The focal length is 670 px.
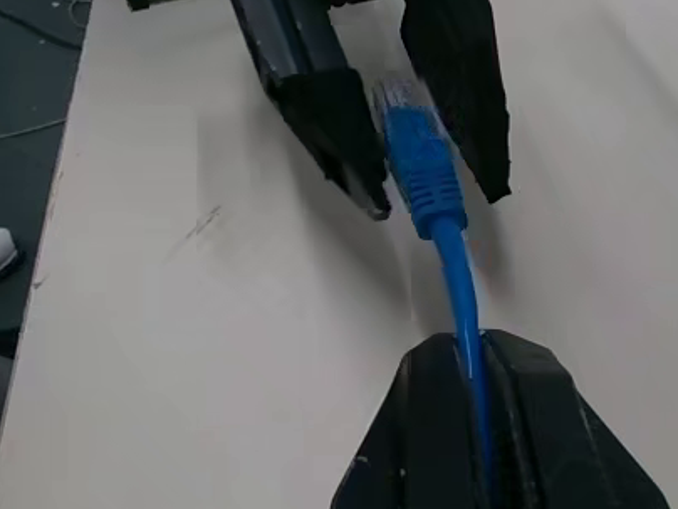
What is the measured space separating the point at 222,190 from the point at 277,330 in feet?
0.172

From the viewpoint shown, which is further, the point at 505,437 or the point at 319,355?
the point at 319,355

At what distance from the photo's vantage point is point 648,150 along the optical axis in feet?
0.676

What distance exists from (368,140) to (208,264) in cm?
7.1

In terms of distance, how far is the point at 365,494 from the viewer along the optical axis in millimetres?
65

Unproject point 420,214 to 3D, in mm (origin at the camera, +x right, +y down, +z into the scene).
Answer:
(16, -8, 131)

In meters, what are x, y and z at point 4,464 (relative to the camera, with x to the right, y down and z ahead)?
(-0.077, 0.049, 0.158)

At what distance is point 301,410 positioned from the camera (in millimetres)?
160

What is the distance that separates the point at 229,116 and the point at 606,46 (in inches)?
5.50

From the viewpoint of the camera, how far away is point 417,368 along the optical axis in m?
0.080

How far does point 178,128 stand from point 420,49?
0.286 feet

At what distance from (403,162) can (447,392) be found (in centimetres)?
7.3

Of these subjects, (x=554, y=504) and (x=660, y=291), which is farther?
(x=660, y=291)

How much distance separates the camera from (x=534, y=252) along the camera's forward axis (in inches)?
7.12

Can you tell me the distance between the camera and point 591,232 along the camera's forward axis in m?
0.184

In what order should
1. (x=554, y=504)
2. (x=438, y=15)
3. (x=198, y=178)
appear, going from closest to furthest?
(x=554, y=504) → (x=438, y=15) → (x=198, y=178)

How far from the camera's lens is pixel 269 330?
0.175 metres

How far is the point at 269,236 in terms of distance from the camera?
19.3cm

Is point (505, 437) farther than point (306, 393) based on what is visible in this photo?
No

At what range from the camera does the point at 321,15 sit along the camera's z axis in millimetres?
144

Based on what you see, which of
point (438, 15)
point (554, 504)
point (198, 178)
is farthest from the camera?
point (198, 178)

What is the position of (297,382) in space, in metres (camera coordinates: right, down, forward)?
(-0.010, 0.032, 0.165)
